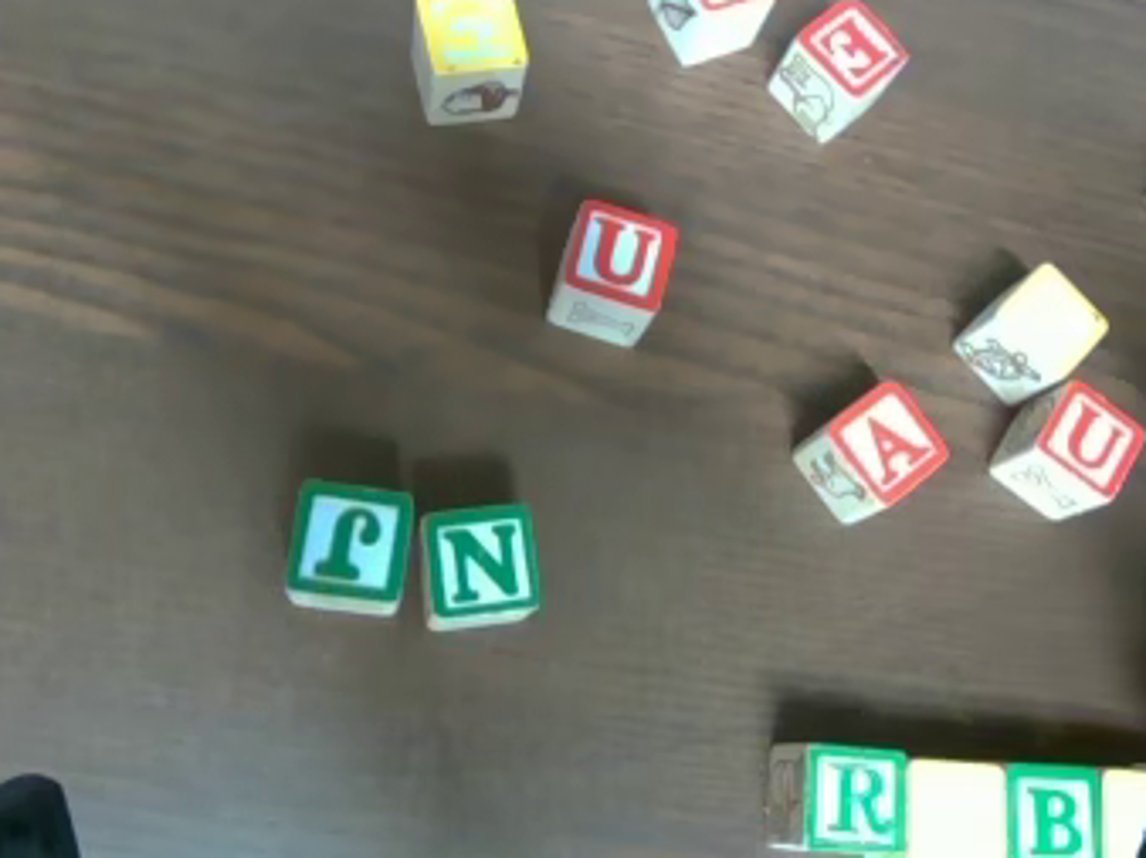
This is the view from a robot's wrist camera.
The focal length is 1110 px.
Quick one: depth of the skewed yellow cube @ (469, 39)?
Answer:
Depth: 33.9 cm.
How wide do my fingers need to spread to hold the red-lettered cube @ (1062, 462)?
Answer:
Around 3.8 cm, I'd say.
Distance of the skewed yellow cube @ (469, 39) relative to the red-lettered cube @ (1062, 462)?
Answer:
Close to 22.6 cm.
